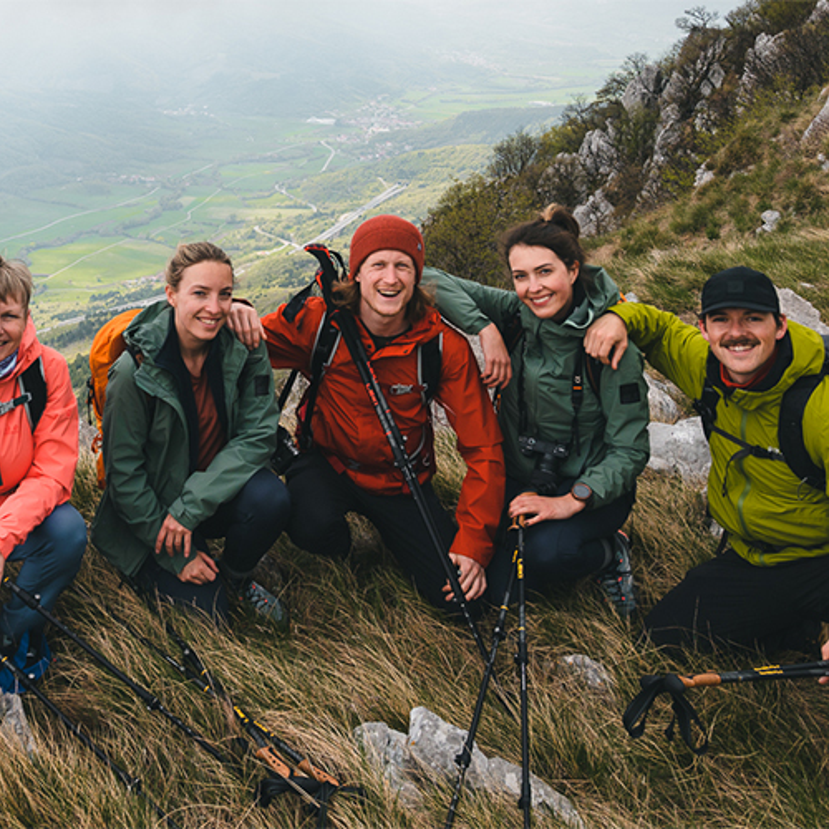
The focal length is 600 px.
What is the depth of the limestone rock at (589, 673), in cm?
343.5
